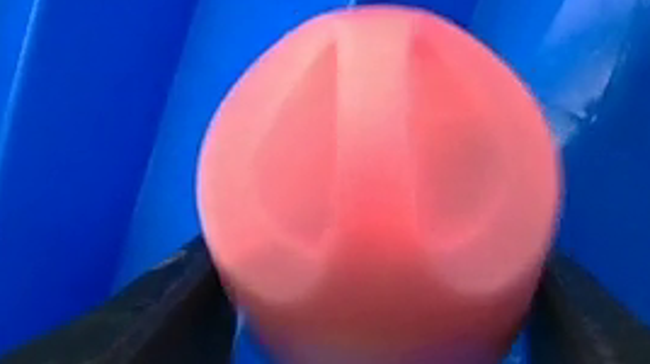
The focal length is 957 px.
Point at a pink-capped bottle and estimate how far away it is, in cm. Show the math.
Location: (379, 188)
Endpoints: (196, 194), (528, 311)
Span in pixels = √((528 - 196)² + (311 - 194)²) = 352 px
True span ≈ 4.3 cm
Depth = focal length · true span / span in pixels = 957 · 4.3 / 352 = 11.7 cm
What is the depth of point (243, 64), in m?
0.264
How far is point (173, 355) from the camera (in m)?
0.111
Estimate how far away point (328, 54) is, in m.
0.112
